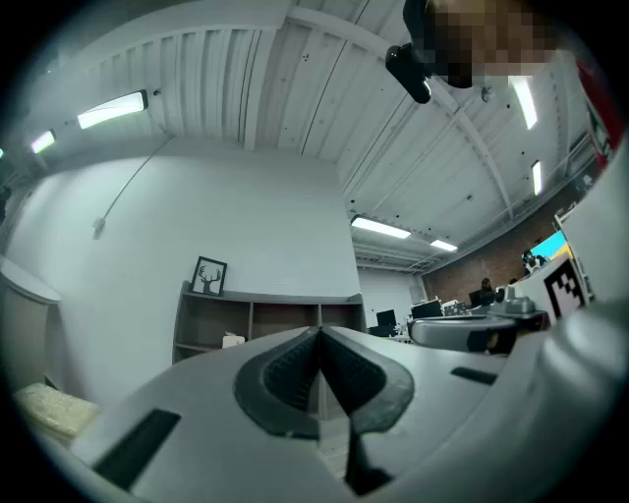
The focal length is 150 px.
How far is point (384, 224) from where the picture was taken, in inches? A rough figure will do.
87 inches.
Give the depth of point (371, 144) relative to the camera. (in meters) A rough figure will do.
1.45 meters.
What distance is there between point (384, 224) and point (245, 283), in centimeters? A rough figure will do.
217 centimeters.
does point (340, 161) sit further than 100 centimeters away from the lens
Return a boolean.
True
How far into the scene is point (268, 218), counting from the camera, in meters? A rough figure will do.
0.99 meters.
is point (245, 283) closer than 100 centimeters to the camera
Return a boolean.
True
